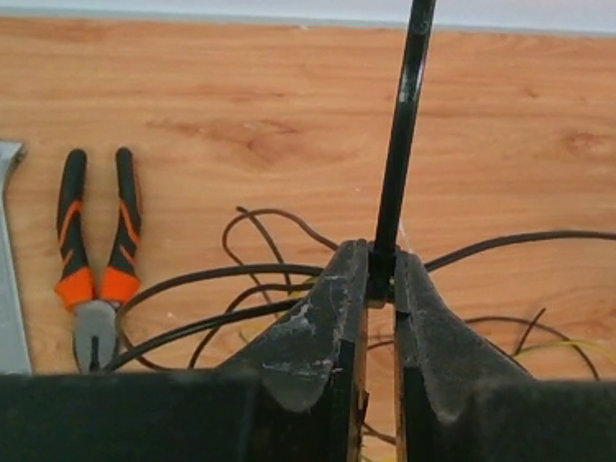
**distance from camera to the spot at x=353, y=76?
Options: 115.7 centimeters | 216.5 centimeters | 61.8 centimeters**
61.8 centimeters

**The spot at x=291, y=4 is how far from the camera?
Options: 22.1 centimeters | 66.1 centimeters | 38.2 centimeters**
66.1 centimeters

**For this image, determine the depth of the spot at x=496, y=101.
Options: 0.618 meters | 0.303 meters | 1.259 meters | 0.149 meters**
0.618 meters

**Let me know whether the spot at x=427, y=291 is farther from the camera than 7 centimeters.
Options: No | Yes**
Yes

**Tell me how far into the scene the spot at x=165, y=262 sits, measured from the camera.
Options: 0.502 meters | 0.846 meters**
0.502 meters

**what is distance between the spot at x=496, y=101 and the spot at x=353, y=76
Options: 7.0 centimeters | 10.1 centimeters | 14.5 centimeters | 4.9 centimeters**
14.5 centimeters

